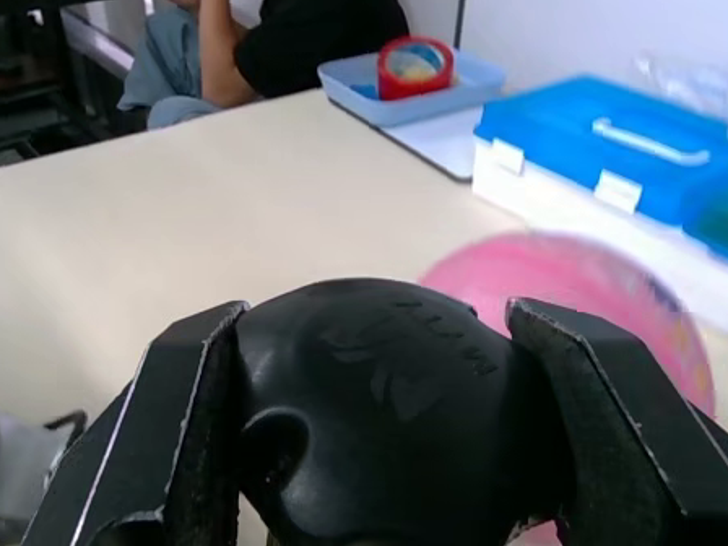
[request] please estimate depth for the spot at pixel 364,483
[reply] 67 millimetres
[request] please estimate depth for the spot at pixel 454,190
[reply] 718 millimetres
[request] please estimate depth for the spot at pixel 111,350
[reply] 483 millimetres
